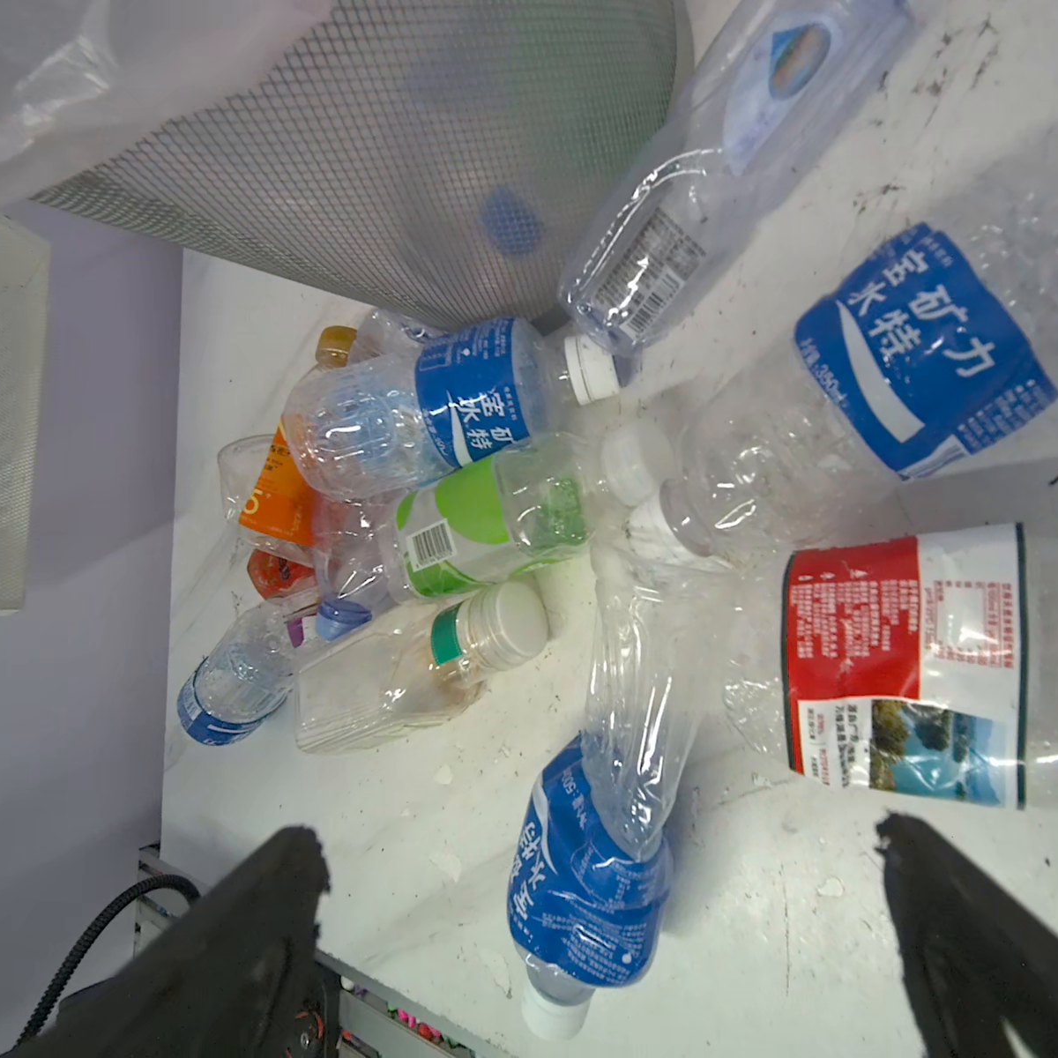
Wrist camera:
To set a block down between the red-and-white label at pixel (906,629) and the white cap at pixel (595,380) in the image, which side of the white cap at pixel (595,380) should it go on, right or left?
Answer: right
A robot ignoring depth compares the image sizes of the white cap at pixel (595,380) and the red-and-white label at pixel (906,629). Would it underestimate or overestimate the true size of the red-and-white label at pixel (906,629) relative to the white cap at pixel (595,380)?
Answer: overestimate
If the wrist rolled 180 degrees so the camera is upside down, would the white cap at pixel (595,380) show up to the right or left of the blue label at pixel (912,346)?
Answer: right
First claim: the white cap at pixel (595,380) is nearer the camera than the blue label at pixel (912,346). Second claim: the blue label at pixel (912,346) is nearer the camera than the white cap at pixel (595,380). Which is true, the second claim or the first claim?
Answer: the second claim
